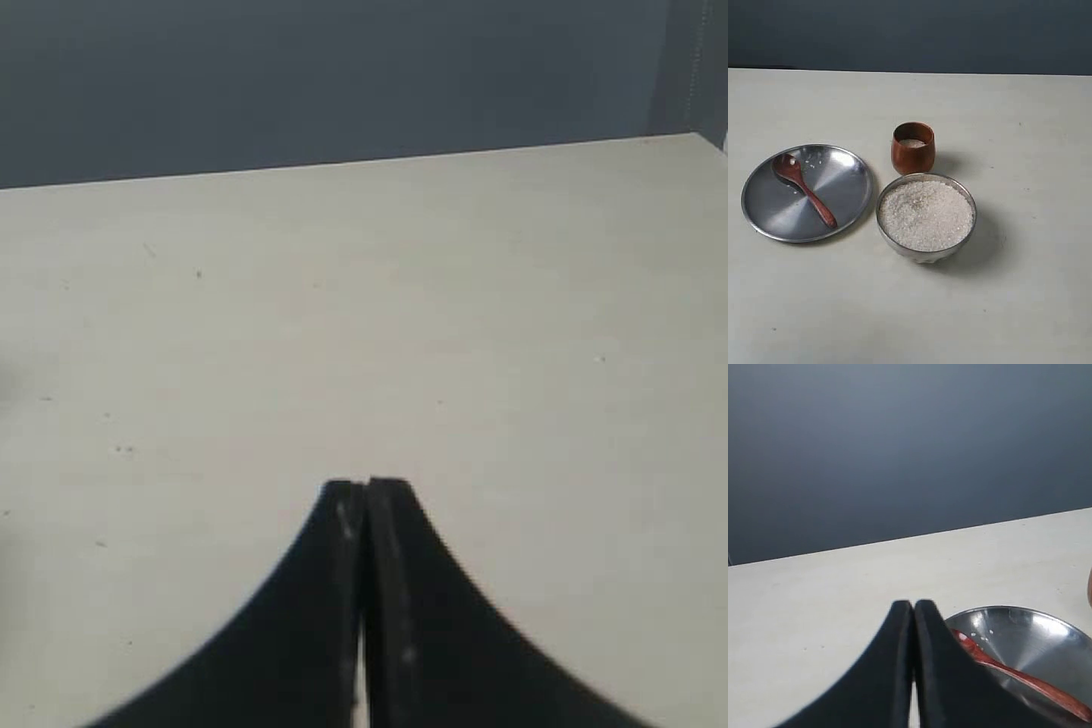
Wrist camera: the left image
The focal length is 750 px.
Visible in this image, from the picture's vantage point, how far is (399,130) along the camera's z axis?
3.021 ft

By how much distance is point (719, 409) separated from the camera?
0.387m

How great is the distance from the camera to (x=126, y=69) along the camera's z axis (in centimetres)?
82.2

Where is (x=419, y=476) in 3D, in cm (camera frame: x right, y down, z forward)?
(2.7, 5.4, 36.2)

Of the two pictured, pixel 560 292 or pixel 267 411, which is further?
pixel 560 292

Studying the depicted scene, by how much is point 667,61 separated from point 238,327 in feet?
2.439

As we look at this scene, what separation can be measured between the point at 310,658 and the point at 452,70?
35.81 inches

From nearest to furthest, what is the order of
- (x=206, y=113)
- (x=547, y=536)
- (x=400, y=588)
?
1. (x=400, y=588)
2. (x=547, y=536)
3. (x=206, y=113)

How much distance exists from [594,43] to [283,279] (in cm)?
61.2

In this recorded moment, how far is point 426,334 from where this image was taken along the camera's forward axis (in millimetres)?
455

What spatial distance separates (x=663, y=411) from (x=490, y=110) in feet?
2.101

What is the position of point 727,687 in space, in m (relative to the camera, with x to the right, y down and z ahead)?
(0.130, 0.115, 0.273)

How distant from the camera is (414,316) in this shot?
471mm

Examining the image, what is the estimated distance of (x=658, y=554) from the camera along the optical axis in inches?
12.57

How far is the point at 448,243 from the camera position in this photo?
1.788ft

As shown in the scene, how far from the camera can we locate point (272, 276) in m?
0.519

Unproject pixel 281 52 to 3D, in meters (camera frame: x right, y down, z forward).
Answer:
(-0.094, -0.354, 0.839)

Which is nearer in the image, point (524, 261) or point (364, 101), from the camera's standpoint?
point (524, 261)

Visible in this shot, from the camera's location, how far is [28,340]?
0.474 metres

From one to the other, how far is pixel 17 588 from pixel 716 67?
0.911 m

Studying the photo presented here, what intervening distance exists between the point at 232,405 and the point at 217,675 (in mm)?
349

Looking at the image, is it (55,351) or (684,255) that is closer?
(55,351)

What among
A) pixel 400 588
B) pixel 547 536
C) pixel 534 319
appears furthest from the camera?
pixel 534 319
